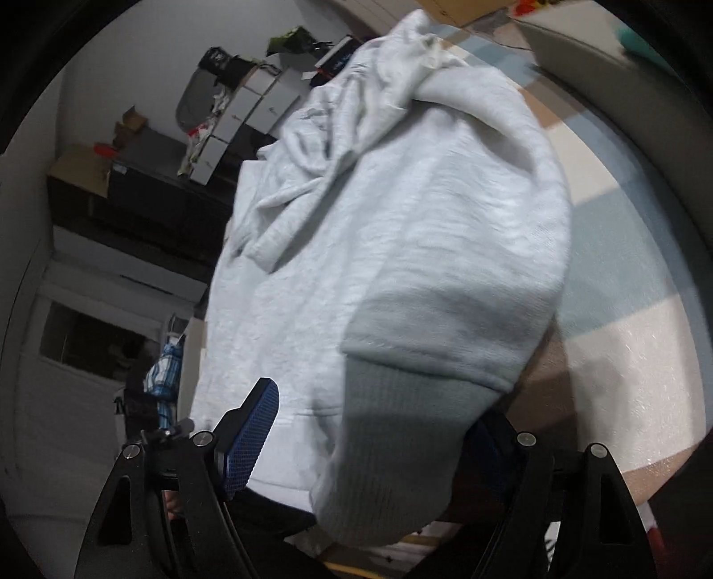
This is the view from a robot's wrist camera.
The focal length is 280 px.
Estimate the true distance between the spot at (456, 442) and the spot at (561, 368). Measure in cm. 6 cm
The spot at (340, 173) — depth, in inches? 10 in
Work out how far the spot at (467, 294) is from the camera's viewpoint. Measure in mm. 89 mm
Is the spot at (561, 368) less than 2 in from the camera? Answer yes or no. No
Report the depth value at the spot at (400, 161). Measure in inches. 7 in
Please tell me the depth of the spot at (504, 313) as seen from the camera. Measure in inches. 3 in
